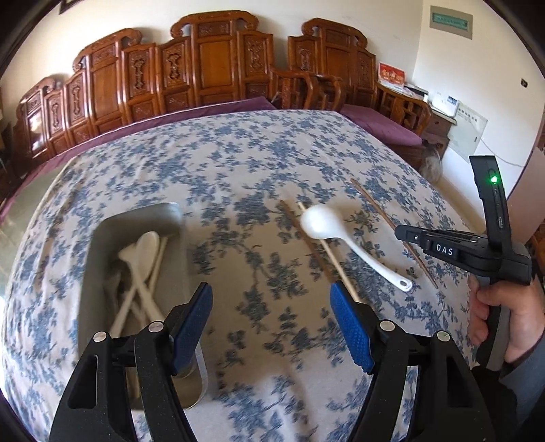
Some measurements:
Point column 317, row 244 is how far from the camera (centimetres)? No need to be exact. The camera is 26 centimetres from point column 317, row 244.
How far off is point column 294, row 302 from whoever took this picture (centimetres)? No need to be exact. Roughly 21 centimetres.
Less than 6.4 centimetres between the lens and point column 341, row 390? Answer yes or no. No.
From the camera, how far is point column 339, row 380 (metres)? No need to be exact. 0.15 metres.
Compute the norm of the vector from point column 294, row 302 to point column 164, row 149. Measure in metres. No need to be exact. 0.43 metres or so.
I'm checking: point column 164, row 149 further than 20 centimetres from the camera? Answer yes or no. Yes.
